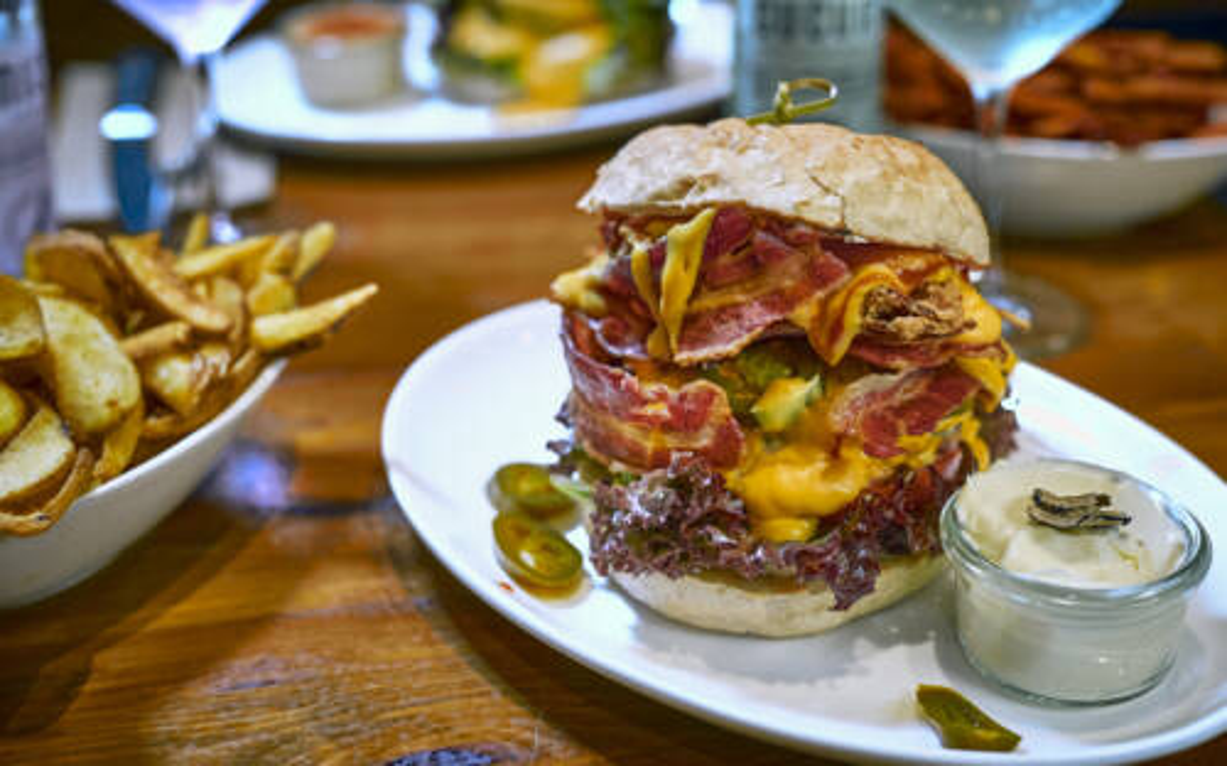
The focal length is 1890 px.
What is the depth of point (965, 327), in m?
0.537
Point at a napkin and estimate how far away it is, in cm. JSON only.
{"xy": [173, 133], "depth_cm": 98.5}
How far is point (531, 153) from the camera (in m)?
0.958
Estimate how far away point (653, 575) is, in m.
0.531
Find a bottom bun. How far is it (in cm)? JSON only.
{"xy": [771, 602], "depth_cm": 52.4}
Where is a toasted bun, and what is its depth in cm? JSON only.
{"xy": [796, 180], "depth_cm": 52.4}
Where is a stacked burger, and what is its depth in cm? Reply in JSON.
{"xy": [779, 371], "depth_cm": 53.7}
